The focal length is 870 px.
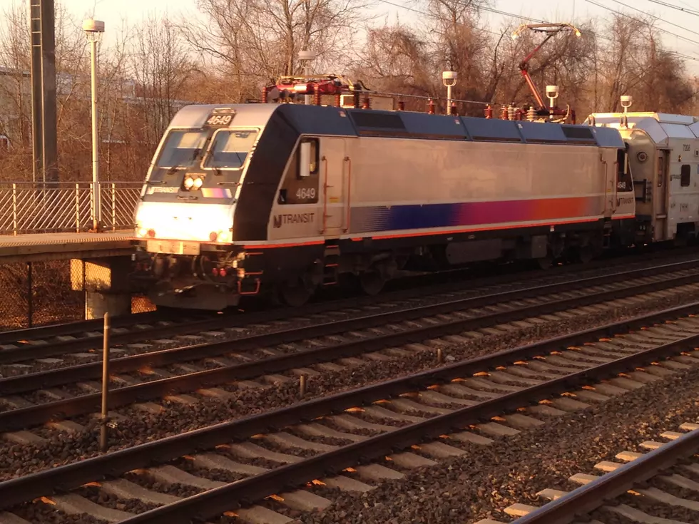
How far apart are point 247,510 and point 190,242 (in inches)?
278

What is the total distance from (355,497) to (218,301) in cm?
695

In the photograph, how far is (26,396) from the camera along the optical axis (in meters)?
9.18

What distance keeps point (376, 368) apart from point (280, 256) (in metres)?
3.19

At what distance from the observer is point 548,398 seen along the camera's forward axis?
371 inches

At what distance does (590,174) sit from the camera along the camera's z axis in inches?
795

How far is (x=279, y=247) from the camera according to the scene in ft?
42.4

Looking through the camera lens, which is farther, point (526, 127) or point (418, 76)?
point (418, 76)

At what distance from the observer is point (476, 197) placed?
55.8ft

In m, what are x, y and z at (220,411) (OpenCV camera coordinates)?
(-1.28, 1.47, 8.62)

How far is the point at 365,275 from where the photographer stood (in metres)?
15.7

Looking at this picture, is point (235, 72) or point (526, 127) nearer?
point (526, 127)

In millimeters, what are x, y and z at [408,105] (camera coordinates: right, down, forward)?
(2634, -7024, 39156)

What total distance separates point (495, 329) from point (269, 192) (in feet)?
12.9

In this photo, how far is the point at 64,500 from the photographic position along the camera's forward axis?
6328 mm

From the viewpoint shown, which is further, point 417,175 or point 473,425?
point 417,175

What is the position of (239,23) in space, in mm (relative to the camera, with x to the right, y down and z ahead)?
(-3787, -8187, 30062)

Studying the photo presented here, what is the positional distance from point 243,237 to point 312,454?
5.53 metres

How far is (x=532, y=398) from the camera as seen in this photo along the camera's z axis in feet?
30.2

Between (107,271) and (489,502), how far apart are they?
10.2 metres

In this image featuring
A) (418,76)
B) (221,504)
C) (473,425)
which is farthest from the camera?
(418,76)

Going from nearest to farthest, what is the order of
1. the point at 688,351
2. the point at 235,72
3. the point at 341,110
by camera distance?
the point at 688,351 → the point at 341,110 → the point at 235,72

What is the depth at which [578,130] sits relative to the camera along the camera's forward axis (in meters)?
19.9
